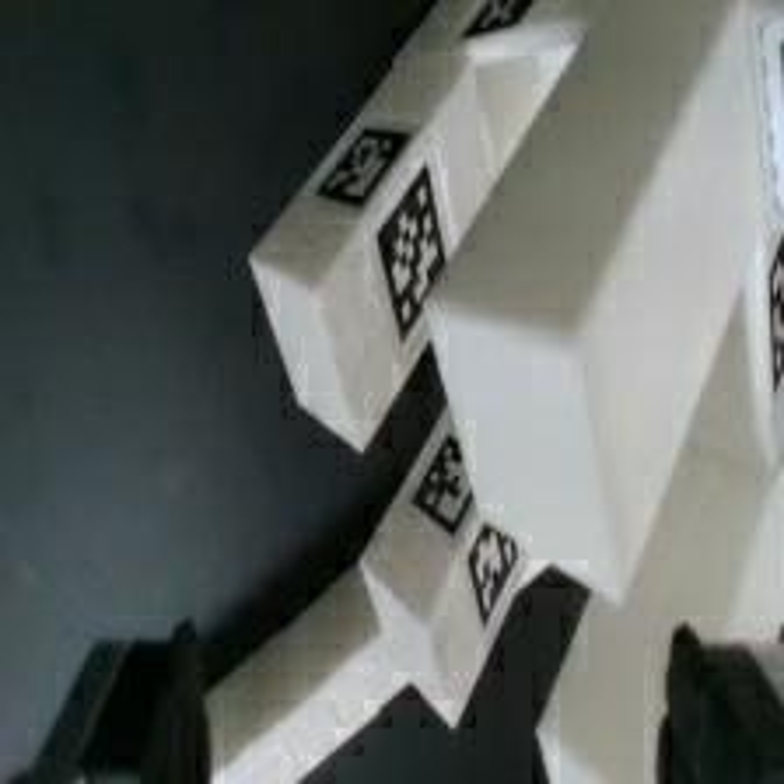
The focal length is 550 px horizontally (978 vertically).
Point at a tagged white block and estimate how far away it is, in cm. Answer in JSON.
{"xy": [579, 323], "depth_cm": 8.5}
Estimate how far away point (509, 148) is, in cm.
18.0
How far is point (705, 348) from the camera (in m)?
0.108
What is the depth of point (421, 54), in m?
0.179
